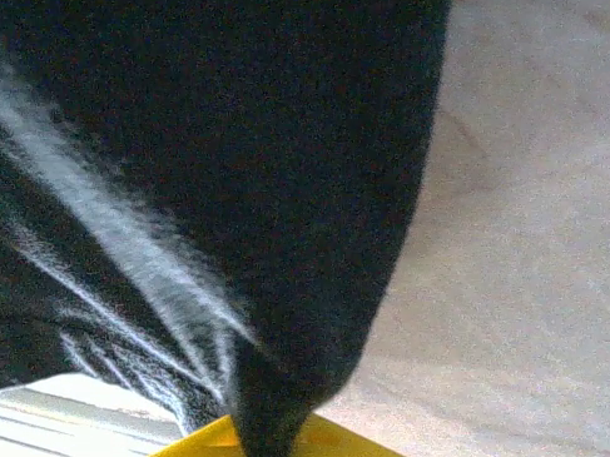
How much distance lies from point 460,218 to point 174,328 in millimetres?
60

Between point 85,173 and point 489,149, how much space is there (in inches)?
2.27

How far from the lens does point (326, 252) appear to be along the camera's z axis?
0.075 metres

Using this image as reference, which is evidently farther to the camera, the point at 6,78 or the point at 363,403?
the point at 363,403

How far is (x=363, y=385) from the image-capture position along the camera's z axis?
10.8 centimetres

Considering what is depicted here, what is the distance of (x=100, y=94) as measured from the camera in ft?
0.214

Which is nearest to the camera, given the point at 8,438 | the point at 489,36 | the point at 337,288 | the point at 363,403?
the point at 489,36

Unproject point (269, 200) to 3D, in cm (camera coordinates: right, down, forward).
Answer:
(-0.5, -0.4, 7.0)

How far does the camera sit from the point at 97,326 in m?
0.115

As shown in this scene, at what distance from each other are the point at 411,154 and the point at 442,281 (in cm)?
2.5

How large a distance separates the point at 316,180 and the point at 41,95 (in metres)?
0.040

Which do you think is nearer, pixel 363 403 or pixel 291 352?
pixel 291 352

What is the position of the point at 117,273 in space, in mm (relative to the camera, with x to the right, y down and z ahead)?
(-38, 9, 95)

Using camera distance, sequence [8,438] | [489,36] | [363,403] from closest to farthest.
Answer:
[489,36] < [363,403] < [8,438]

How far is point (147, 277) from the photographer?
0.296 feet

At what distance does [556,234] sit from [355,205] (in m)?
0.027

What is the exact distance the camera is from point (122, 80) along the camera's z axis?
0.209 feet

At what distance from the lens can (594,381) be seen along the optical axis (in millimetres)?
87

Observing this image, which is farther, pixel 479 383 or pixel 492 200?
pixel 479 383

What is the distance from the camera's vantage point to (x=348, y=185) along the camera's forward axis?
6.9 centimetres

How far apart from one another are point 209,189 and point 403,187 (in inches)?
1.07

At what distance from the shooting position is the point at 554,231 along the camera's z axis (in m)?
0.069

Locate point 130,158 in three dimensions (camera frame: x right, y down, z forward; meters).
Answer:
(-0.025, -0.010, 0.070)
